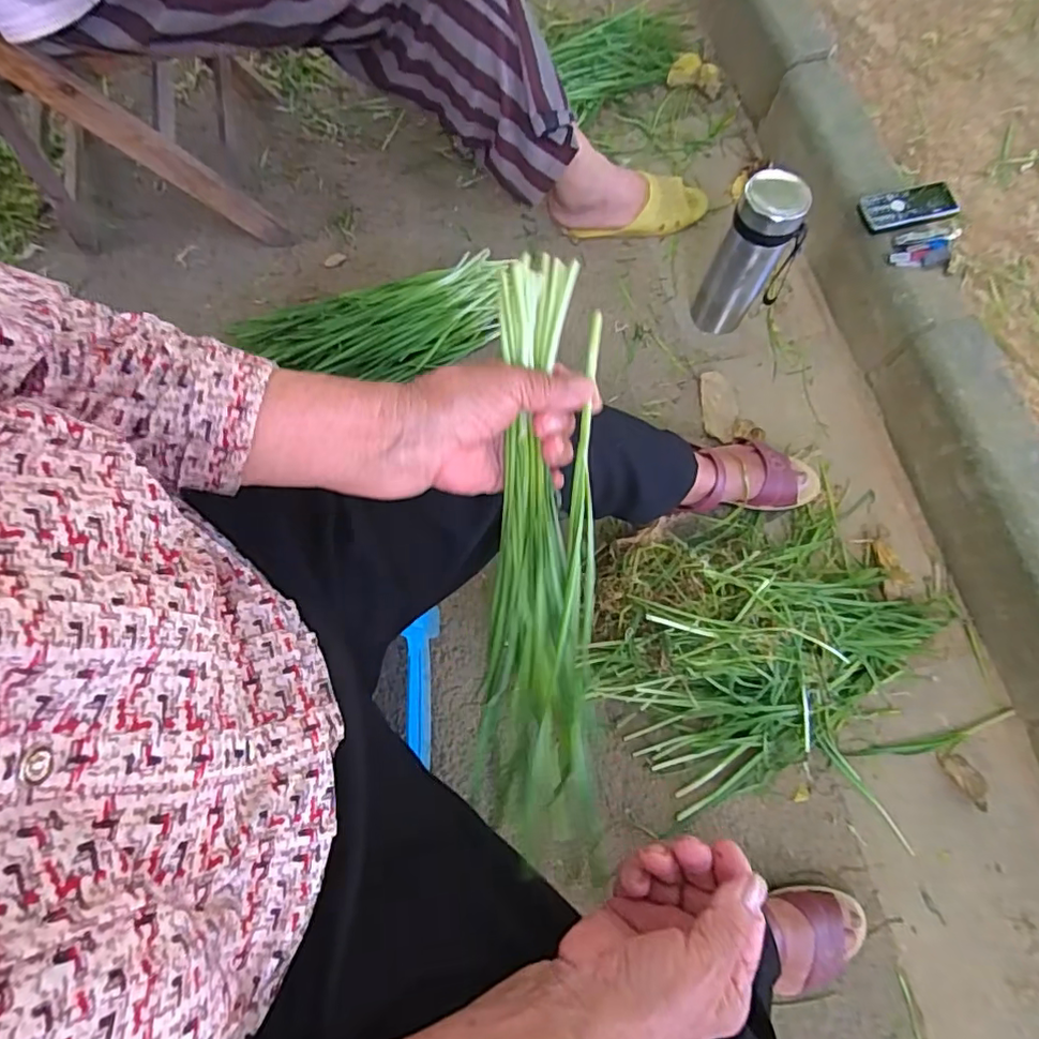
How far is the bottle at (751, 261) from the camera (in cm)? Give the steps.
Edges: (790, 172), (717, 335)
Physical span ≈ 25.7 cm
Span in the image = sqrt((790 - 717)^2 + (335 - 172)^2) = 179 px
Focal length ≈ 600 px
Depth = focal length * physical span / span in the image = 600 * 25.7 / 179 = 86.1 cm
